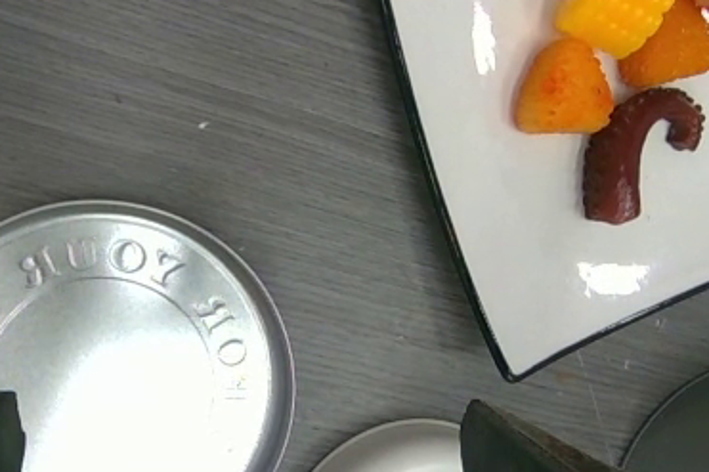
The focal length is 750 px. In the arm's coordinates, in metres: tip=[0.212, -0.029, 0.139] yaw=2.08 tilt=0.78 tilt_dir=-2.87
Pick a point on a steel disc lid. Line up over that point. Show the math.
Steel disc lid: at (138, 341)
Going straight down, the gripper lands at: (163, 327)
Gap right in the image ≈ -0.009 m
Gap up in the image ≈ -0.005 m
Image right, in the arm's axes = (cos(yaw), sin(yaw)) = (cos(2.08), sin(2.08)) = (-0.487, 0.873)
Image up, in the arm's axes = (-sin(yaw), cos(yaw)) = (-0.873, -0.487)
Move = gap right × image right + gap up × image up = -0.009 × (-0.487, 0.873) + (-0.005) × (-0.873, -0.487) = (0.009, -0.005) m
Target = tip + move = (0.212, -0.029) + (0.009, -0.005) = (0.221, -0.034) m
Distance to move = √(0.009² + (-0.005)²) = 0.010 m
Lined up to begin with (within 0.02 m)? 0.010 < 0.02, so yes
